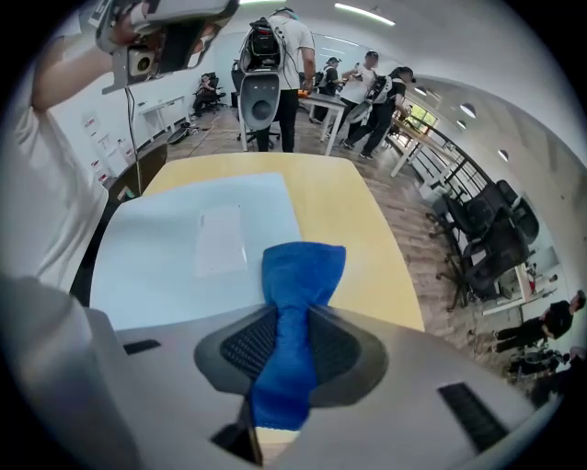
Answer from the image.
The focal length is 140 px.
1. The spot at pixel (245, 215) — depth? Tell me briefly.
The depth of the spot at pixel (245, 215) is 0.183 metres.
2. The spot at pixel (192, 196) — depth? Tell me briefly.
The depth of the spot at pixel (192, 196) is 0.189 metres.
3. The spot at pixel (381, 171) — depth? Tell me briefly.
The depth of the spot at pixel (381, 171) is 1.966 metres.
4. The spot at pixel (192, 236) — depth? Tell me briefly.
The depth of the spot at pixel (192, 236) is 0.160 metres.
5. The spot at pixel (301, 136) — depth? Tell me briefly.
The depth of the spot at pixel (301, 136) is 2.204 metres.
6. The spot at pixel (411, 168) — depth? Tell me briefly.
The depth of the spot at pixel (411, 168) is 2.362 metres.
